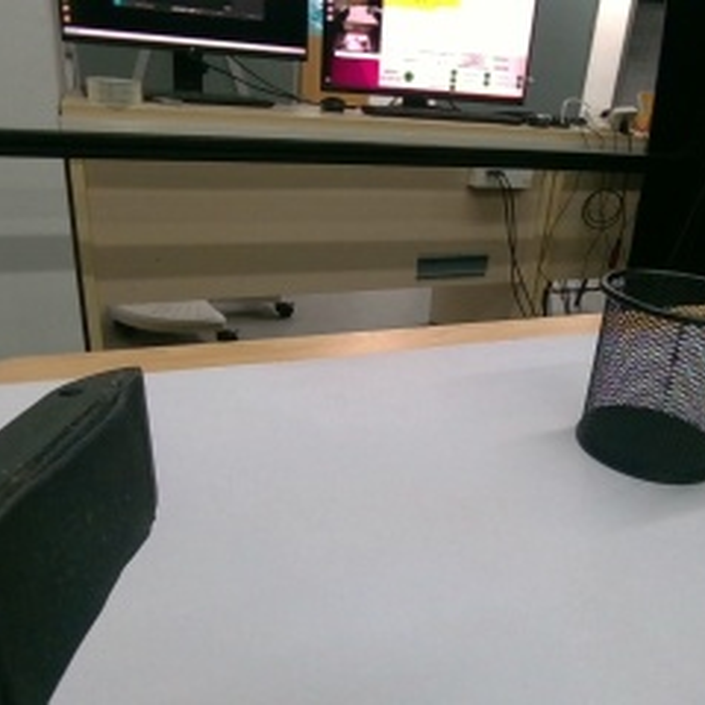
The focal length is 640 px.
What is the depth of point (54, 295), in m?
1.320
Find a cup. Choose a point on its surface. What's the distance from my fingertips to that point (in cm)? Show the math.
Where the fingertips would meet: pixel (438, 388), depth ≈ 11.2 cm
Cup: pixel (671, 377), depth ≈ 32.4 cm
Forward = object depth − fingertip depth = 32.4 − 11.2 = 21.2 cm
Right of the fingertips ≈ 13.9 cm
Down from the fingertips ≈ 0.7 cm
Distance = √(forward² + right² + down²) = √(21.2² + 13.9² + 0.7²) = 25.4 cm
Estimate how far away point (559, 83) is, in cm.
488.0
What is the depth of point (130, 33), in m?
1.540
